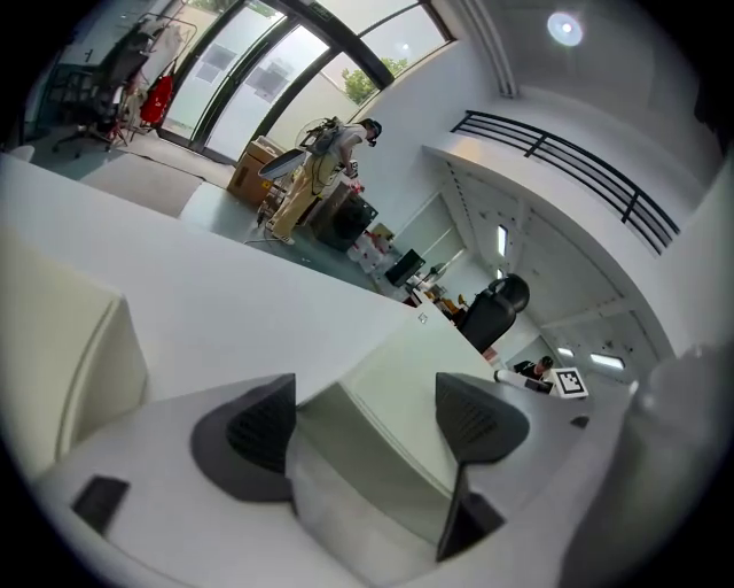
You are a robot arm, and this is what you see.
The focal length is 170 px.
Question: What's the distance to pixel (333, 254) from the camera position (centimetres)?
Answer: 237.5 cm.

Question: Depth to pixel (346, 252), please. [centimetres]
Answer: 270.7 cm.

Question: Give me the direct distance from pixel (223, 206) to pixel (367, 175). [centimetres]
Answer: 221.6 cm.

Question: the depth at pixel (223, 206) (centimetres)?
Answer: 130.4 cm.

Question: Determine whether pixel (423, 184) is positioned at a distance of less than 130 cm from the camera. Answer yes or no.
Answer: No.

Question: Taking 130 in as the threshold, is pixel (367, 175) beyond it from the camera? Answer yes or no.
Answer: No.

